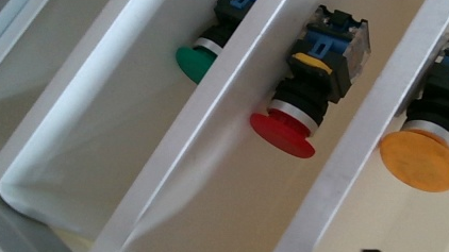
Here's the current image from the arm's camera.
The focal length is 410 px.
To land on the green button @ (193, 60), should the orange-capped button @ (421, 156) move up or down on screen?
up
Vertical direction only, in the image: which way is the green button @ (193, 60) from the red button @ (283, 135), up or down?
up
Compared to the green button @ (193, 60), is the orange-capped button @ (421, 156) more to the left or to the right in this photo?
right
